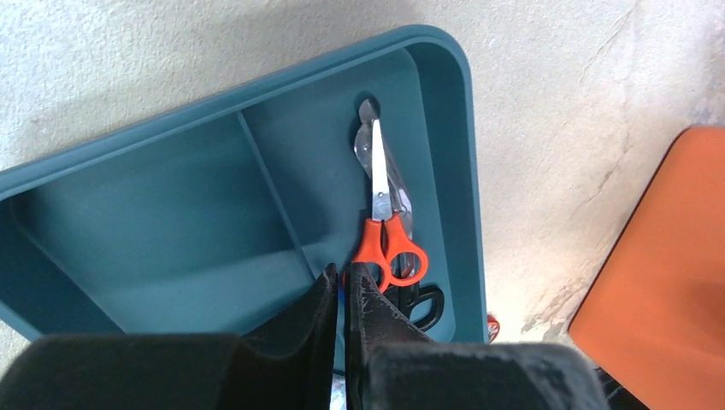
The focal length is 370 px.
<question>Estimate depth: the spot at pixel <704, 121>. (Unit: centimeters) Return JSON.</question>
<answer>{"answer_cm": 27.7}</answer>
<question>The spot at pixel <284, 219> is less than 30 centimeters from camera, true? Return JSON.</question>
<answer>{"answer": true}</answer>
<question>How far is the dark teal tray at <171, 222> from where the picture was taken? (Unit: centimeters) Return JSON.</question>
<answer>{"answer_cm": 13.1}</answer>
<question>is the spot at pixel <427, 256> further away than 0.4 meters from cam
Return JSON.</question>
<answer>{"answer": false}</answer>
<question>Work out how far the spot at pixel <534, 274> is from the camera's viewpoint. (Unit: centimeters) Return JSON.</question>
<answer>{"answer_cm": 26.6}</answer>
